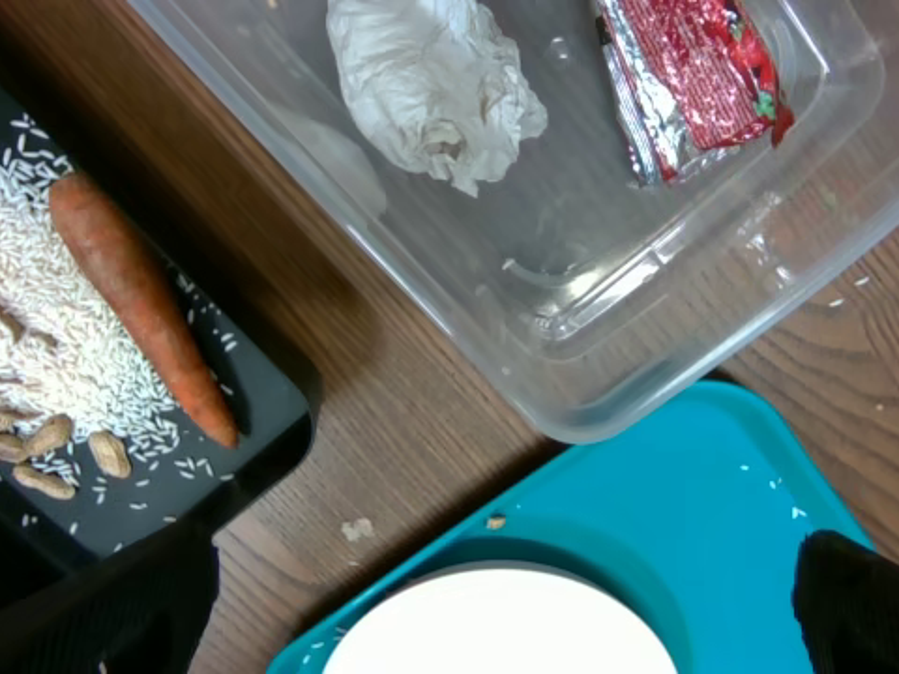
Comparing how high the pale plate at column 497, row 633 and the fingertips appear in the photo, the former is lower.
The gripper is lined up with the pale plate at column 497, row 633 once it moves 0.5 cm to the left and 19.4 cm down.
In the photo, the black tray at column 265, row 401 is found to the left of the gripper.
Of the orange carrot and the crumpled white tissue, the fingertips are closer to the crumpled white tissue.
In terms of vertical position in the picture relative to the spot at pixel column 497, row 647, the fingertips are further up.
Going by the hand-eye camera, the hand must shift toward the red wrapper up.
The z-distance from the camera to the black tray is 27.9 cm.
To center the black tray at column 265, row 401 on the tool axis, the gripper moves 11.2 cm to the left and 7.6 cm down.
